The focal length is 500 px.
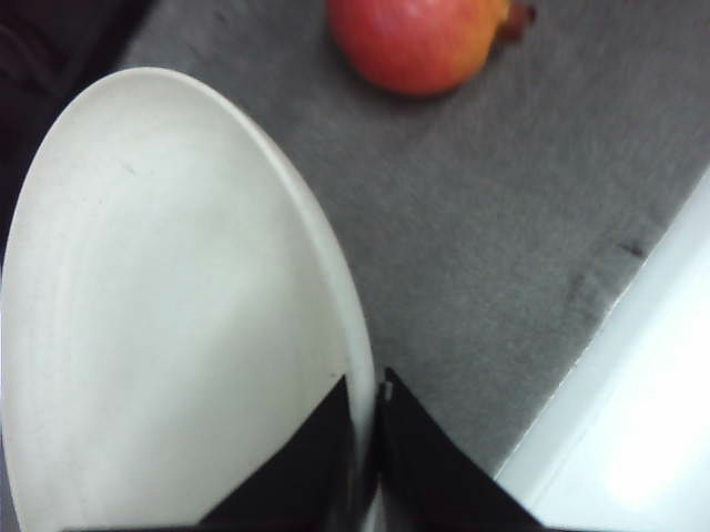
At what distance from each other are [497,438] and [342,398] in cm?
14.2

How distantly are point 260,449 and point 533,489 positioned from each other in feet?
0.44

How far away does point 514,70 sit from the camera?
0.25 m

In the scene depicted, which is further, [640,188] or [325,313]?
[640,188]

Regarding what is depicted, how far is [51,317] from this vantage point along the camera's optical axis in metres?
0.22

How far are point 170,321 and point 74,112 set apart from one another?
8.3cm

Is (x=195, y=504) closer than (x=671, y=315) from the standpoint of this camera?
Yes

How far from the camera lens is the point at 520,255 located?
23.4 cm

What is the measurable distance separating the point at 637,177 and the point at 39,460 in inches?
11.48

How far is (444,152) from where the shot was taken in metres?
0.25

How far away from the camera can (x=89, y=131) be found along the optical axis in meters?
0.18

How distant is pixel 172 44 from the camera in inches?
11.53

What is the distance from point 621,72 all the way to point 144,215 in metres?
0.22

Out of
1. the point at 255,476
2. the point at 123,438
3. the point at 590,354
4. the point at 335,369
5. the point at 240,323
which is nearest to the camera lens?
the point at 255,476

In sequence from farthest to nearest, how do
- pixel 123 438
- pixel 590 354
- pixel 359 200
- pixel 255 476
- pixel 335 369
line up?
pixel 359 200, pixel 590 354, pixel 123 438, pixel 335 369, pixel 255 476

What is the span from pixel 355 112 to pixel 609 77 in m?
0.12

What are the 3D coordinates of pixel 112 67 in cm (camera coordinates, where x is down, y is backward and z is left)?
(-11.5, -29.5, 14.9)

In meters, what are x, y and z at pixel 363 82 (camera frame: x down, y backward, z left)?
(-0.094, -0.261, 0.003)

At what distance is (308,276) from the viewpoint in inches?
5.28

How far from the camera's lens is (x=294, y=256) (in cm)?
13.8

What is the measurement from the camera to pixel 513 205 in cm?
23.7

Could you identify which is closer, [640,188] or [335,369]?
[335,369]

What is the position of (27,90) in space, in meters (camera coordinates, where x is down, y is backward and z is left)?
(-0.098, -0.282, 0.191)
